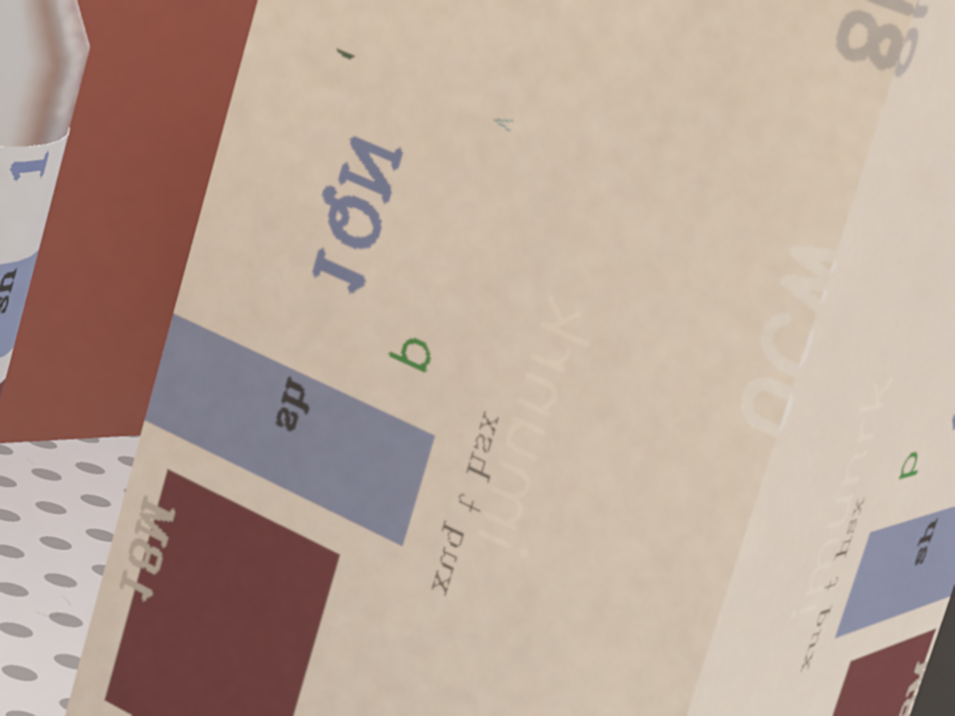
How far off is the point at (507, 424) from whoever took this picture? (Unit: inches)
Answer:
13.7 in
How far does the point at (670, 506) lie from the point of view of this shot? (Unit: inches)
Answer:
13.4 in
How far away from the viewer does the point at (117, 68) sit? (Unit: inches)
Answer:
22.3 in
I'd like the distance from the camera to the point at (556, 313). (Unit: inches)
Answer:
13.6 in
